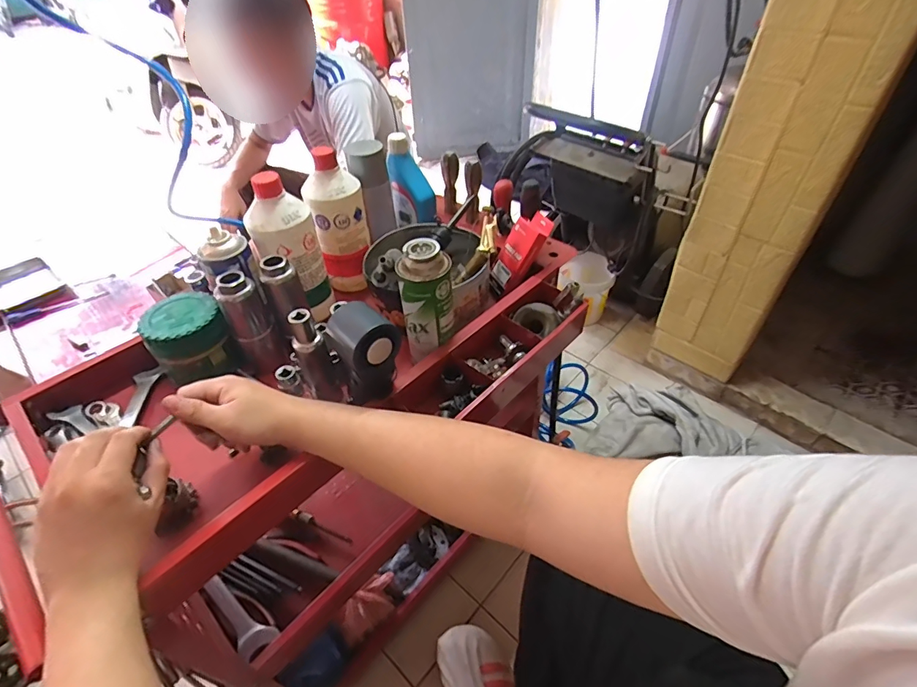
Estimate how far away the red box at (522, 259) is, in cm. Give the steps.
Opposite edges: (542, 211), (493, 292)
Actual span ≈ 14.4 cm
Apparent span = sqrt((542 - 493)^2 + (292 - 211)^2) = 95 px
Focal length ≈ 460 px
Distance from the camera = focal length * actual span / apparent span = 460 * 14.4 / 95 = 69.7 cm
